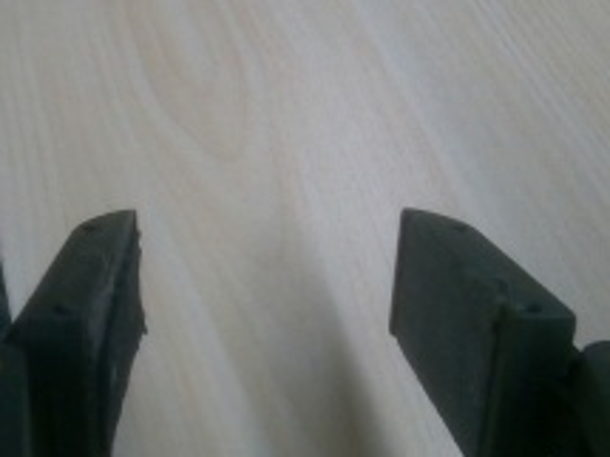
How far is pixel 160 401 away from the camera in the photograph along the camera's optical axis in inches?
5.25

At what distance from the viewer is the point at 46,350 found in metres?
0.067

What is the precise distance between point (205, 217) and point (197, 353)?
0.111ft

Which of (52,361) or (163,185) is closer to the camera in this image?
(52,361)

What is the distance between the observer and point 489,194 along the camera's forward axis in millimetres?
156

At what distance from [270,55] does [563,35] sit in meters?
0.078

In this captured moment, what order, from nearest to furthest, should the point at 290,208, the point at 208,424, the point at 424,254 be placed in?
the point at 424,254 → the point at 208,424 → the point at 290,208

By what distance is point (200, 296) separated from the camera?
0.470ft

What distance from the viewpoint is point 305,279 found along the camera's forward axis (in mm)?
146

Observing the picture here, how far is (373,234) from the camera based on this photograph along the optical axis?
0.151m

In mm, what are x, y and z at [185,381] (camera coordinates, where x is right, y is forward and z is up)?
(-27, 135, -34)

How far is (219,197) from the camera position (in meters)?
0.153

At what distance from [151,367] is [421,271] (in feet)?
0.230

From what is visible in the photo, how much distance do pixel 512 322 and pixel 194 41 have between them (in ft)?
0.424

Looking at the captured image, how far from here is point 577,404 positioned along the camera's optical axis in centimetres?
7.2

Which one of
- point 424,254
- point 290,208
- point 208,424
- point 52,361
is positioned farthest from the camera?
point 290,208

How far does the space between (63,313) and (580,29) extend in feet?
0.526

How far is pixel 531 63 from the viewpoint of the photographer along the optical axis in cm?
17.2

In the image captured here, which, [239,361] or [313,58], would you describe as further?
[313,58]

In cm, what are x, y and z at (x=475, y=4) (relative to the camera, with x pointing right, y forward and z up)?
(4.7, 17.9, 6.3)

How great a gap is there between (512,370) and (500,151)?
9.5 centimetres

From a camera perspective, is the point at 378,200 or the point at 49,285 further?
the point at 378,200

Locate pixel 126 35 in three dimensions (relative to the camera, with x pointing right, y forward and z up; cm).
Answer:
(-5.2, 17.2, 5.6)
